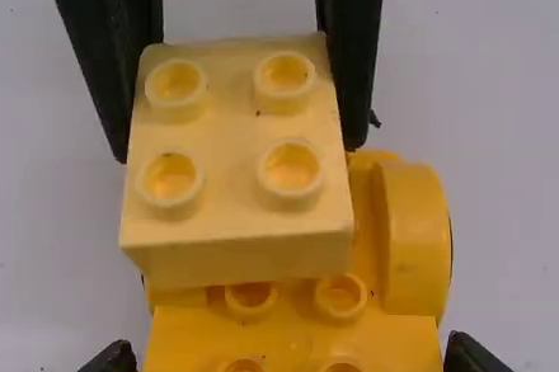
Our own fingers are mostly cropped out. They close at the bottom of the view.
**How distant is the pale yellow block at pixel (235, 141) from the gripper fingertips? A rough figure will do.**
5 cm

